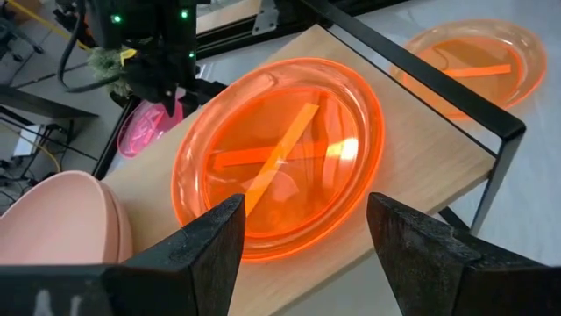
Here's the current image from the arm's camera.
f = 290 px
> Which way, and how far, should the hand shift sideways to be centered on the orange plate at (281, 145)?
Should be 1.1 cm to the left.
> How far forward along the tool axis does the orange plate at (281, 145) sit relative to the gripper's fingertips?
Roughly 10.2 cm ahead of the tips.
